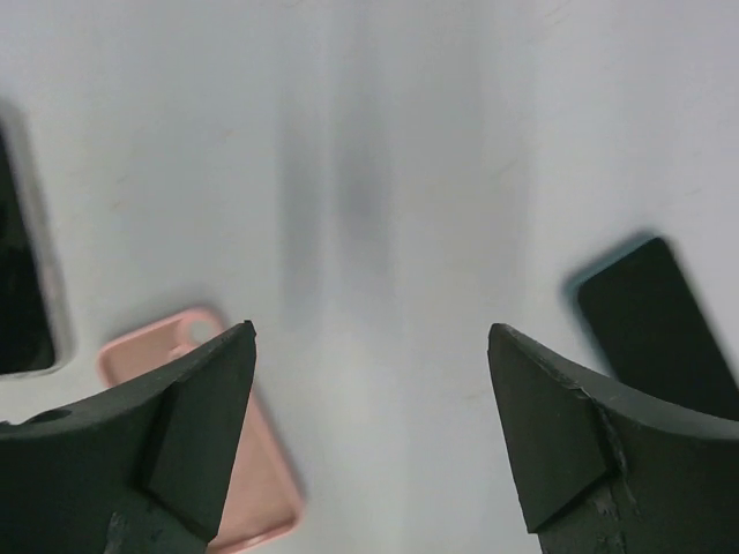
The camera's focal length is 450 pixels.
For the next grasp on the pink phone case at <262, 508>, shift left or shift right?
Answer:
left
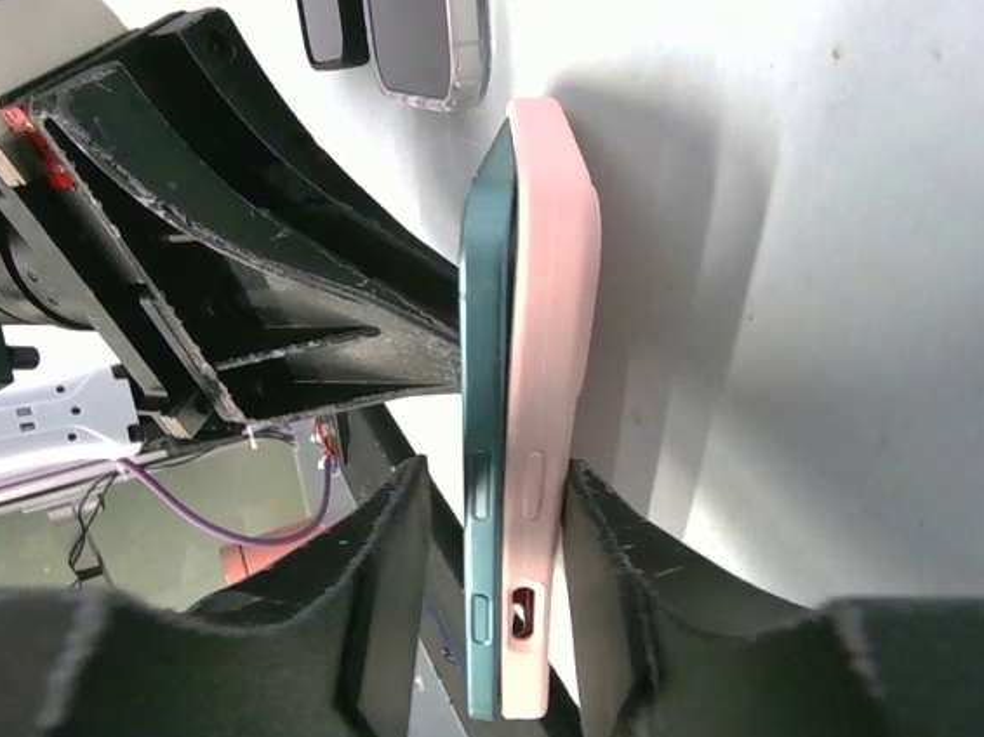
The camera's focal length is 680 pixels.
For the next grasp on the pink phone case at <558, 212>, shift left or shift right?
Answer:
right
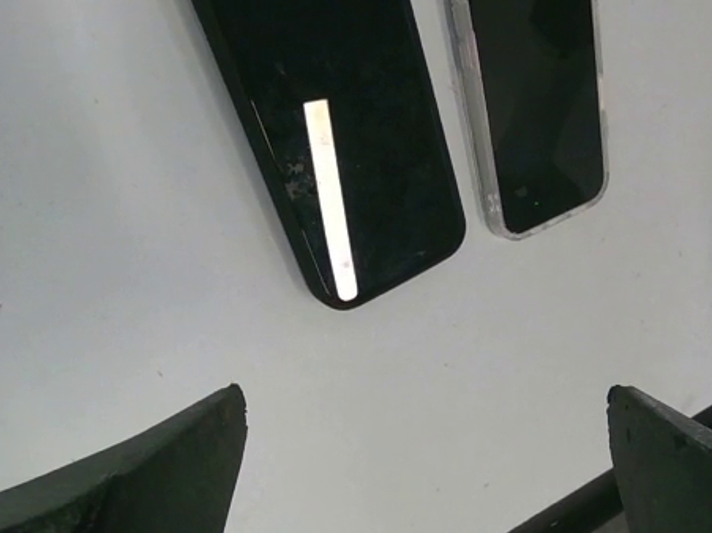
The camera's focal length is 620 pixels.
For the next grasp on the phone at <308, 26>, shift left or shift right?
Answer:
left
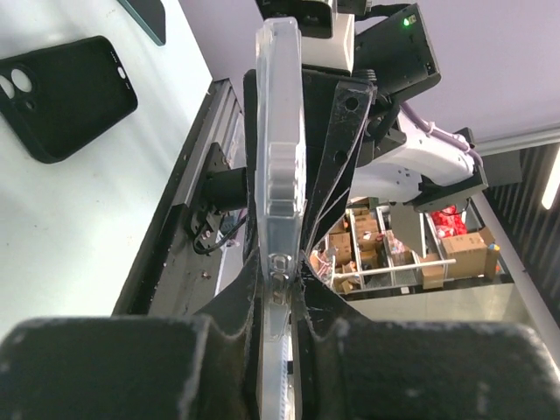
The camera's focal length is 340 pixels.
For the next grasp on the black phone case at <82, 94>, shift left or shift right?
Answer:
left
